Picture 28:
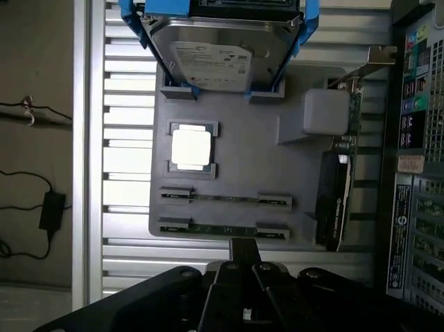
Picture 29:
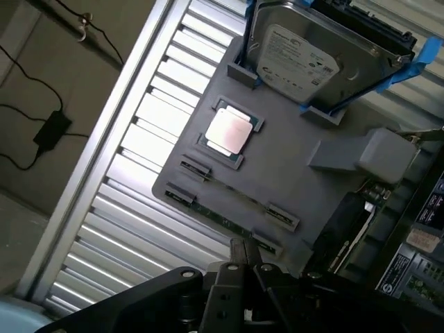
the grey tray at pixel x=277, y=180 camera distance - 31.0 cm
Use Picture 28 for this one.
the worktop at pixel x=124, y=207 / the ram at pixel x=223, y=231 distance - 12.2 cm
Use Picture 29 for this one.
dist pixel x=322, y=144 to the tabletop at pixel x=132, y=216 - 23.3 cm
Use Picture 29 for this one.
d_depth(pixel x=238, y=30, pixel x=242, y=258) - 18.3 cm
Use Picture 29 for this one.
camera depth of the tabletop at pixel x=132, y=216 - 32.5 cm
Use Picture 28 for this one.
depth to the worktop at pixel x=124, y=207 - 32.8 cm
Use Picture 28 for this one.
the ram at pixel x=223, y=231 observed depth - 31.7 cm
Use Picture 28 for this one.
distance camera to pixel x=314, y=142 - 30.9 cm
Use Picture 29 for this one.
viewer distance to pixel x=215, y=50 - 31.4 cm
